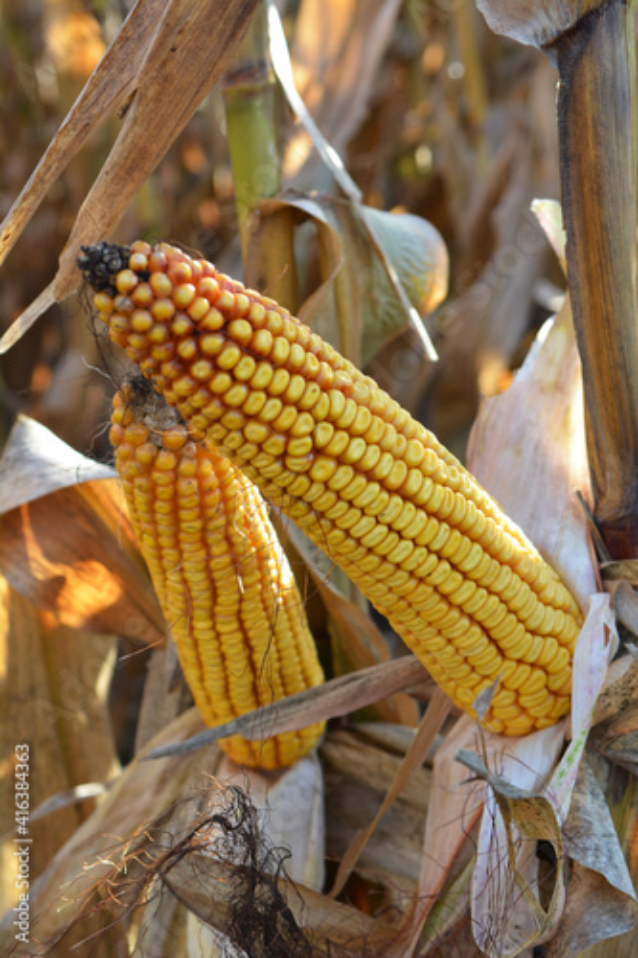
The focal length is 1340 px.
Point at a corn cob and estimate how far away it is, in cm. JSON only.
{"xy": [351, 479], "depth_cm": 36.4}
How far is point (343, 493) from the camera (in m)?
0.366
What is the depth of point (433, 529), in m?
0.382
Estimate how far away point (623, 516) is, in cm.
44.4
